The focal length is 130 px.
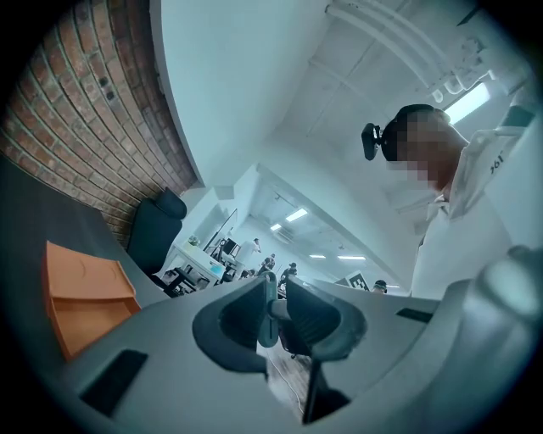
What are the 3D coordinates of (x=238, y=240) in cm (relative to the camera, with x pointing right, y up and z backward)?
(-121.5, -92.0, -454.1)

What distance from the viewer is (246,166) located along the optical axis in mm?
1375

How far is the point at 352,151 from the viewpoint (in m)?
1.780

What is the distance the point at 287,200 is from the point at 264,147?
6.726ft

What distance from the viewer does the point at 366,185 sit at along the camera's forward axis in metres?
2.031

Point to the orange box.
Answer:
(80, 297)

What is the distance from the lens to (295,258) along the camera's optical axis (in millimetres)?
4830

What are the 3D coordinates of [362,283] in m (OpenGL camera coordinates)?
(0.164, -0.124, -0.188)

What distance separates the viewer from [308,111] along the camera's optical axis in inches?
60.34

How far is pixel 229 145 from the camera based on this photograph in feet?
3.570

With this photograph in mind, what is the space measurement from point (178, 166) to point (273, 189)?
2.779 meters

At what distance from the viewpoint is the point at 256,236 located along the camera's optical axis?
187.47 inches

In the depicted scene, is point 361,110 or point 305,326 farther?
point 361,110

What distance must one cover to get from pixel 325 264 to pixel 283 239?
199.3 centimetres

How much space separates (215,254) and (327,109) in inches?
131.03

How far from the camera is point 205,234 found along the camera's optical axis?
2.077 metres

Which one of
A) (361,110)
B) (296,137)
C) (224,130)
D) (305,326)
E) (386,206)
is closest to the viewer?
(305,326)

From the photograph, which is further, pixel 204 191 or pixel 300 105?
pixel 300 105
